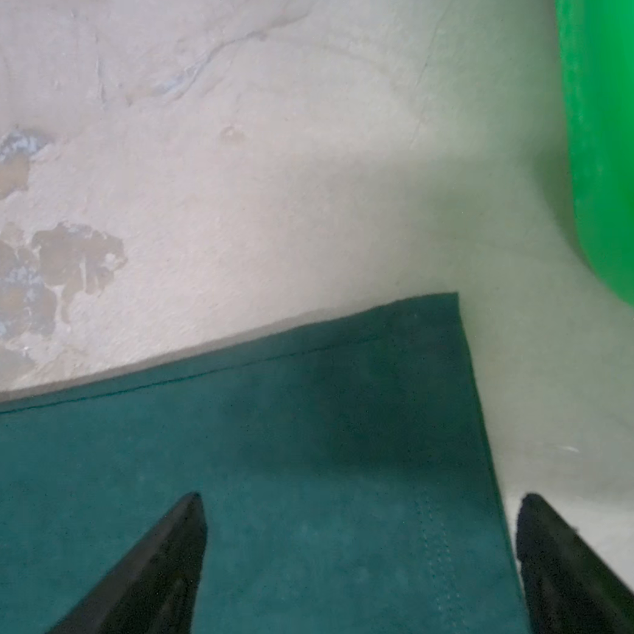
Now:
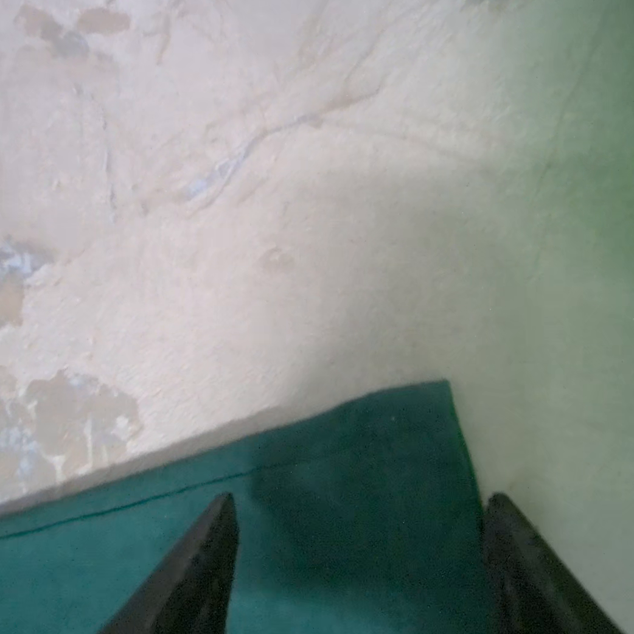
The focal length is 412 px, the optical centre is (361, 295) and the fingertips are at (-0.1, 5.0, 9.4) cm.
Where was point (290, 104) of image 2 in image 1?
[242, 24]
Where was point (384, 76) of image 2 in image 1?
[311, 4]
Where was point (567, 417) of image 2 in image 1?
[437, 233]
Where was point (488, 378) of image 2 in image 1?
[383, 210]
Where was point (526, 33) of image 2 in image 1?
out of view
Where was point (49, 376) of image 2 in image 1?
[51, 227]
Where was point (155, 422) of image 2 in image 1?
[137, 255]
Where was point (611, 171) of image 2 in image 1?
[468, 68]
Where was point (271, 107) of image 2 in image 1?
[227, 26]
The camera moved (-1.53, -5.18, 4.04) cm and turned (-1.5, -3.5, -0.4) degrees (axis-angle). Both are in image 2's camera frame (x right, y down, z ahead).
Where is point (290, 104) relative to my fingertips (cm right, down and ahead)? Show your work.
In image 1: (242, 24)
Lens distortion: small, but non-square pixels can throw off triangulation
Depth ≈ 12.1 cm
Right of the camera ≈ -2.1 cm
Down from the camera ≈ -5.3 cm
From the fingertips = (right, down, depth) - fingertips = (-2.1, -5.3, 12.1) - (-0.1, 5.0, 9.4) = (-2.0, -10.3, 2.7) cm
Is that point where the fingertips would close? no
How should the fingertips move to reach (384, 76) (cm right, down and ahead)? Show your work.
In image 1: (311, 4)
Lens distortion: small, but non-square pixels can throw off triangulation
Depth ≈ 11.8 cm
Right of the camera ≈ 0.6 cm
Down from the camera ≈ -5.9 cm
From the fingertips = (right, down, depth) - fingertips = (0.6, -5.9, 11.8) - (-0.1, 5.0, 9.4) = (0.7, -10.9, 2.4) cm
Is that point where the fingertips would close? no
